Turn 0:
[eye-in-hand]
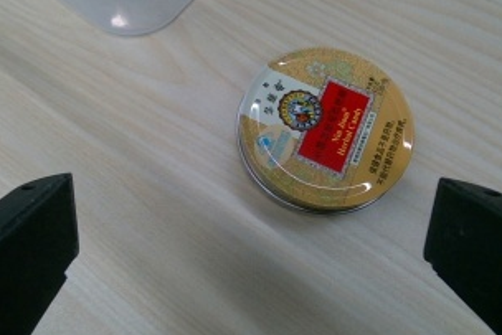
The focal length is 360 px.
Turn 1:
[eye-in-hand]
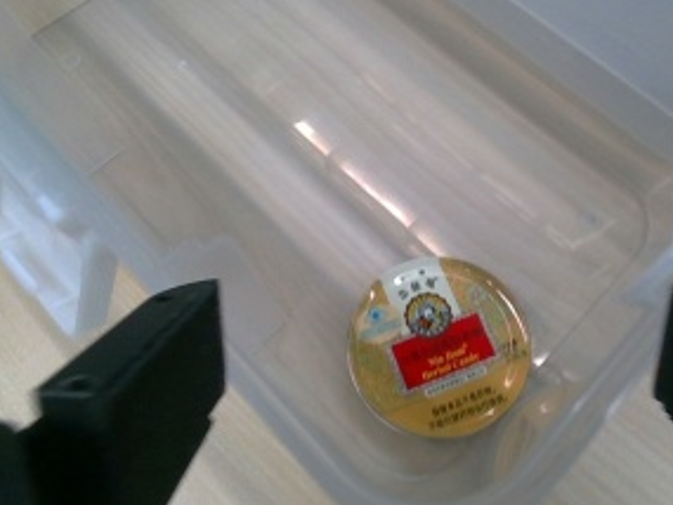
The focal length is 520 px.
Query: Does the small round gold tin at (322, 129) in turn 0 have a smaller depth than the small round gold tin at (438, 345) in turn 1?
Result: yep
